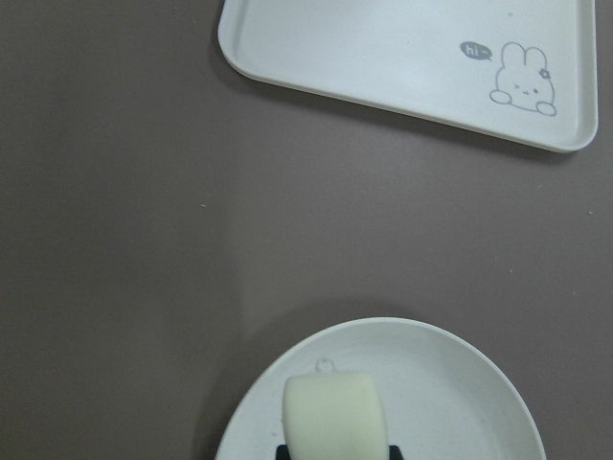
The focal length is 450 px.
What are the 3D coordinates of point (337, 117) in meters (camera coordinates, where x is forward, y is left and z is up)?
(0.330, -0.023, 0.085)

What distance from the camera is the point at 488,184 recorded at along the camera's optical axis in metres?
0.340

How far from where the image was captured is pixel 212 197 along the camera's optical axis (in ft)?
0.978

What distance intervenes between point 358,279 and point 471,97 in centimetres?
17.6

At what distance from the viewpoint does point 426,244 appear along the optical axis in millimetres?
319

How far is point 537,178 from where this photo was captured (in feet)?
1.148

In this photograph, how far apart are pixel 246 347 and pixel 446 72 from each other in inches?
10.27

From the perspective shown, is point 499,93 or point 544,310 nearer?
point 544,310

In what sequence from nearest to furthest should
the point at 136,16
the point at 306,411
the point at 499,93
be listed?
1. the point at 306,411
2. the point at 136,16
3. the point at 499,93

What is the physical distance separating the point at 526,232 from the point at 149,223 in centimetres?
27.1

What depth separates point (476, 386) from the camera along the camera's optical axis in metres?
0.281

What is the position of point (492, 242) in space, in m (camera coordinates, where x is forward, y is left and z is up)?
(0.329, -0.137, -0.008)

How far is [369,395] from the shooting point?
0.471 feet

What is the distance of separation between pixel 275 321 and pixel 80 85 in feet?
0.673

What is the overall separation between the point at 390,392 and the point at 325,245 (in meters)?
0.103

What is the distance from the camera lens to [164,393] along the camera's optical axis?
0.264 m

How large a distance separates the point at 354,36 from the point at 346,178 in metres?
0.118

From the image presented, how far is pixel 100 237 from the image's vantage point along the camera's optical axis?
0.915 ft

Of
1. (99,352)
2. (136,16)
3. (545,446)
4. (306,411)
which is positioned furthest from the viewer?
(136,16)

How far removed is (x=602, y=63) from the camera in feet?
1.290

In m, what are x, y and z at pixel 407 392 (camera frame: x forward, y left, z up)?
(0.283, -0.064, -0.102)

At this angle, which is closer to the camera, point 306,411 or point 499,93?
point 306,411

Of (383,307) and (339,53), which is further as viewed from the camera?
(339,53)
